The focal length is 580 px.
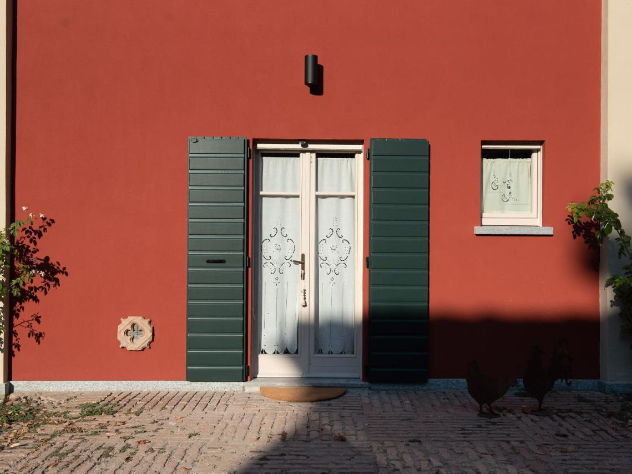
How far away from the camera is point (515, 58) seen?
5814 mm

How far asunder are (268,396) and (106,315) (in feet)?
5.89

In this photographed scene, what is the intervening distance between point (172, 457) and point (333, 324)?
7.73 feet

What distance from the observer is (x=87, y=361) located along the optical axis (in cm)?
565

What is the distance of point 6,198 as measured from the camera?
18.1 feet

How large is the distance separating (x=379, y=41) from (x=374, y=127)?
33.9 inches

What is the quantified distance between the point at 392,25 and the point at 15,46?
3.75 m

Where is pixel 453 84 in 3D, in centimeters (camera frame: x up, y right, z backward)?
(154, 138, -581)

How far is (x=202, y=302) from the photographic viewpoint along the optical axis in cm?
565

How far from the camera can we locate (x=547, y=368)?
536 centimetres

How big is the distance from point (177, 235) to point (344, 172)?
1.82 metres

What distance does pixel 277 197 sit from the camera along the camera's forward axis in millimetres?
5986

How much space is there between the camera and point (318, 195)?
19.6 feet

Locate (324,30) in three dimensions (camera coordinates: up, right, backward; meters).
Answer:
(2.07, 0.08, -5.77)

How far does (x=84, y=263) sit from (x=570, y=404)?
4813 millimetres

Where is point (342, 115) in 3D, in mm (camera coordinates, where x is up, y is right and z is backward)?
(1224, 267, -5787)

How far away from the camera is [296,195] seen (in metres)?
5.96

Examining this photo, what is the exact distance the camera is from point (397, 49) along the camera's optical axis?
5.79m
